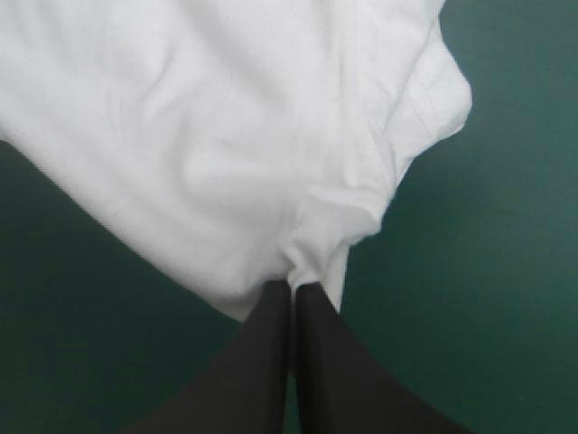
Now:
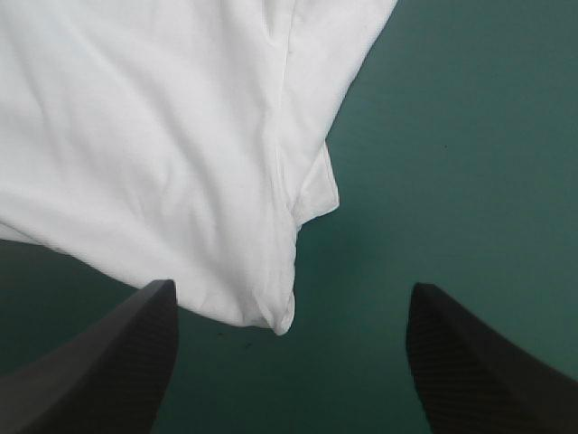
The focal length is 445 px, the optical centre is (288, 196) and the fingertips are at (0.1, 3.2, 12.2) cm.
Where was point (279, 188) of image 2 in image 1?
[357, 79]
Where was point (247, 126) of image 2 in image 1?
out of view
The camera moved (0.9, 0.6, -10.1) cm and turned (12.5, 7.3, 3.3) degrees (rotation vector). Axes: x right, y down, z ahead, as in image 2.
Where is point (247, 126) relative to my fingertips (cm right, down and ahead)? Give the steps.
In image 1: out of view, so can't triangulate
Depth by eye ≈ 27.5 cm
Right of the camera = (x − centre x) × depth / focal length = (247 − 288) × 27.5 / 445 = -2.5 cm
Down from the camera = (y − centre y) × depth / focal length = (126 − 196) × 27.5 / 445 = -4.3 cm
Offset = (right, down, depth) − fingertips = (-2.5, -4.3, 27.5) − (0.1, 3.2, 12.2) = (-2.6, -7.5, 15.3) cm
Is that point where the fingertips would close? no
